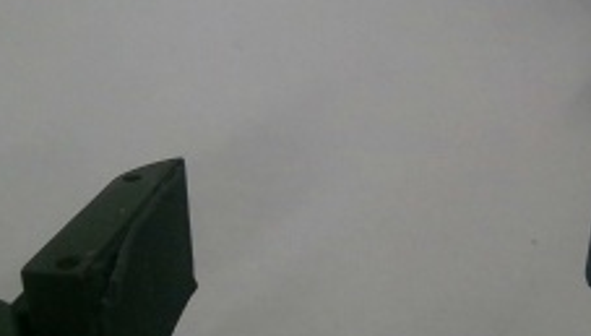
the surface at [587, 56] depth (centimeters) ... 28.4
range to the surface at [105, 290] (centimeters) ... 7.1
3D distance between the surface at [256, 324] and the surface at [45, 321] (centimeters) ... 11.4
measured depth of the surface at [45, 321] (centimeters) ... 7.0
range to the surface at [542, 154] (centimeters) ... 24.5
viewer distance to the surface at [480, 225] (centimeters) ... 21.9
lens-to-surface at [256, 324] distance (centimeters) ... 17.8
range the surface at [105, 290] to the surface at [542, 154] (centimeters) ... 22.1
